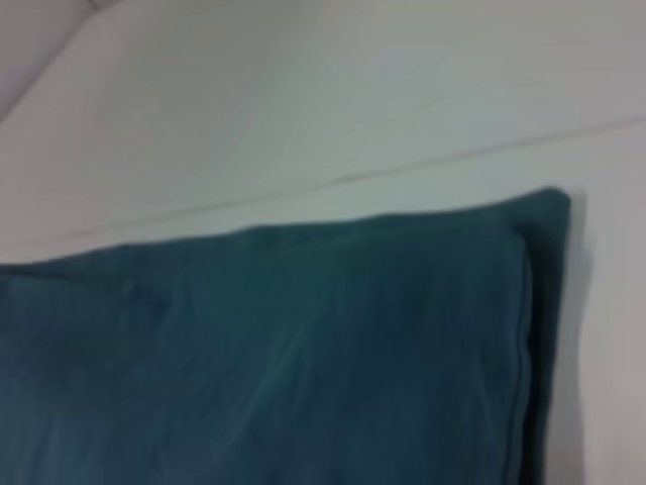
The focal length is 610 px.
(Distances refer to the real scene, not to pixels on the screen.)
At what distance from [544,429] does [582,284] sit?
0.073m

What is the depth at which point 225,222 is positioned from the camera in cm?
47.0

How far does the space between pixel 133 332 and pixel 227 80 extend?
31.8 centimetres

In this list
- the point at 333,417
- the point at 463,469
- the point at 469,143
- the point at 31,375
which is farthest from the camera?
the point at 31,375

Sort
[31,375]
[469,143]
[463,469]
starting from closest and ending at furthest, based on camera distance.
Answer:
[463,469]
[469,143]
[31,375]

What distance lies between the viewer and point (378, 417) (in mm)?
289

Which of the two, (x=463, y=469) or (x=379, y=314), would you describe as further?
(x=379, y=314)

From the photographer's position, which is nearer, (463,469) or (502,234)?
(463,469)

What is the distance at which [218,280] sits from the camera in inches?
16.70

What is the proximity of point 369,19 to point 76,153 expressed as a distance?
0.382 m

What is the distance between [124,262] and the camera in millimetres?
503

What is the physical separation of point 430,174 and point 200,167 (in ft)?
0.793

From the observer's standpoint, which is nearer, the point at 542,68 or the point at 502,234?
the point at 502,234

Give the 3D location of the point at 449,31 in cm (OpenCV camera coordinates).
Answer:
(9.6, -17.0, 49.0)

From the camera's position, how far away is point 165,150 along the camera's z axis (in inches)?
24.01

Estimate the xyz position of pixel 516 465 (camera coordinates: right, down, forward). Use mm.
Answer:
(76, 88, 248)

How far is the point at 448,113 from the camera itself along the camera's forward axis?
421 millimetres

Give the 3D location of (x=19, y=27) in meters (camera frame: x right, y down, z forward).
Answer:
(-0.521, -0.367, 1.041)

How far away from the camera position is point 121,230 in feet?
1.783

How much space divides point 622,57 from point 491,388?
0.229 metres

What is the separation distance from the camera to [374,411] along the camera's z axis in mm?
292

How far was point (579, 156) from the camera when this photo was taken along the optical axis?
339 mm

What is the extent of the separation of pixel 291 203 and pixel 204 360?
0.130m
